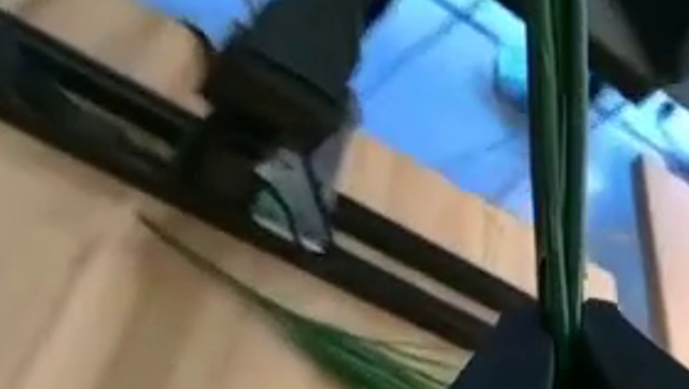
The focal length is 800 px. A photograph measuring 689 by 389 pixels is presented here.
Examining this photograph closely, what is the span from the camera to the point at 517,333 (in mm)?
92

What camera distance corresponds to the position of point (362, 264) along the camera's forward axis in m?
0.618

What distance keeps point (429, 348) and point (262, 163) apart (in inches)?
7.45

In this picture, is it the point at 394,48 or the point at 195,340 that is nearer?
the point at 195,340

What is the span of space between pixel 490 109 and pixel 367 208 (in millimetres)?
2125

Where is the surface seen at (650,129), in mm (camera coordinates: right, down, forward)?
(1299, -279, 3244)

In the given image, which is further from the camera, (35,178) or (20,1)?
(20,1)

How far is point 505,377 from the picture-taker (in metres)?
0.079

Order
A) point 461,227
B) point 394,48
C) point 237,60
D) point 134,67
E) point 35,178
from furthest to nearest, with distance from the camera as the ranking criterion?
point 394,48 > point 461,227 > point 134,67 > point 35,178 > point 237,60

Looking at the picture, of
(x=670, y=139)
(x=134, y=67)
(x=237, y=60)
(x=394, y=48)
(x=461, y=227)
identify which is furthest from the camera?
(x=670, y=139)

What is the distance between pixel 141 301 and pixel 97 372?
2.25 inches

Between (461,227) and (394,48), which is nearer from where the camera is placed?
(461,227)

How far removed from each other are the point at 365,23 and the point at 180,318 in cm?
22.2

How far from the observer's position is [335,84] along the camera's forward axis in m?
0.506

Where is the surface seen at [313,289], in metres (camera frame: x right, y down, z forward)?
(-0.020, 0.069, 0.599)

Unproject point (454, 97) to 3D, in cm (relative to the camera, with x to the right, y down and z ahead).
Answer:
(36.5, -32.0, 263.0)

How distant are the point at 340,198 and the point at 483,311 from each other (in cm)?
15.3

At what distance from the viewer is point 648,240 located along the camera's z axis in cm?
94.0

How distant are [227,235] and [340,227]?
95mm

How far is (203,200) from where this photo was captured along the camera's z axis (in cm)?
58.3

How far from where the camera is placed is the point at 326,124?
51.6cm

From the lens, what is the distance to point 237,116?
53.8cm

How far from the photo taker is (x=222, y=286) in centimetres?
56.2
